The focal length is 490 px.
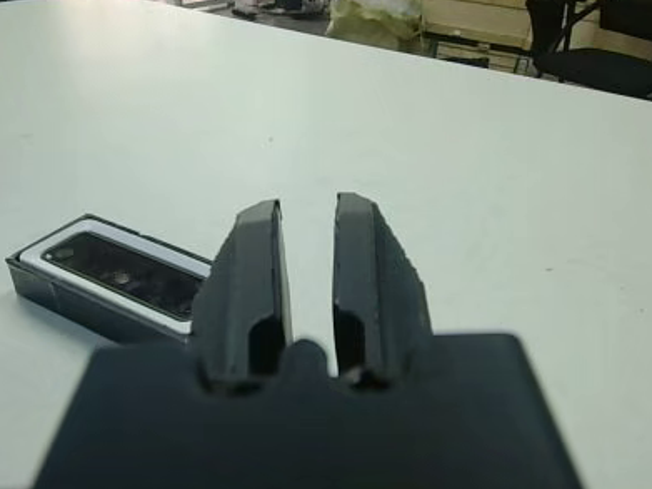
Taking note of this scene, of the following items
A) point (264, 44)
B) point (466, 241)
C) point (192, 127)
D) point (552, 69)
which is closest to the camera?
point (466, 241)

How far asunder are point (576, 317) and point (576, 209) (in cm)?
12.2

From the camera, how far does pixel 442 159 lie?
40.1 centimetres

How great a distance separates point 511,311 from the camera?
0.254m

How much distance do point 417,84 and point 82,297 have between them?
465 mm

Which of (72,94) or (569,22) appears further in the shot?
(569,22)

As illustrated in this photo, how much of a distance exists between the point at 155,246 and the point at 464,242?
0.178 metres

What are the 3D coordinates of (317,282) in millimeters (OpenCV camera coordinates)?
(-4, 20, 260)

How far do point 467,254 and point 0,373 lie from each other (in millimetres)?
238

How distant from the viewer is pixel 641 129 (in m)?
0.497

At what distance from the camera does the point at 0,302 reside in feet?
0.759

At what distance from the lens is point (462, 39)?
8.556ft

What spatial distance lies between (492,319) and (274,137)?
9.64 inches

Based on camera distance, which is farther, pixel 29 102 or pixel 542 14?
pixel 542 14

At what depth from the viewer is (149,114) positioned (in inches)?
17.11

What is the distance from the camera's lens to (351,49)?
687mm

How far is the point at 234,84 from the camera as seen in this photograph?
0.523 m

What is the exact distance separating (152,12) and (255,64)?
0.339 m

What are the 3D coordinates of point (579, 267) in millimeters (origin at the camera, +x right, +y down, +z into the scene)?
(147, 13, 290)

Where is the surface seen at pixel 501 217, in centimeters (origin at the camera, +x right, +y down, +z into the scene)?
(11.6, -1.8, 33.0)

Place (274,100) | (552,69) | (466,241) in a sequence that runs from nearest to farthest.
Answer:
(466,241) < (274,100) < (552,69)

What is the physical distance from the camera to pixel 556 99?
0.556 meters
